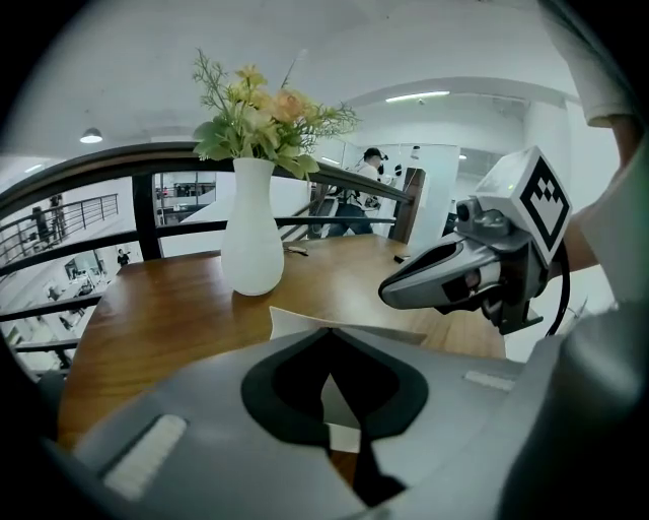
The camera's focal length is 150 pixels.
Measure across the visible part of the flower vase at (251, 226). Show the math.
True size ~ 7.3 cm
Edges: (225, 229), (276, 224)
Size in the image = sqrt((276 - 225)**2 + (229 - 224)**2) = 51 px
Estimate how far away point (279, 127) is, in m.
0.139
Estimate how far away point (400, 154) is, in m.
2.845
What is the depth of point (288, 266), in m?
0.338
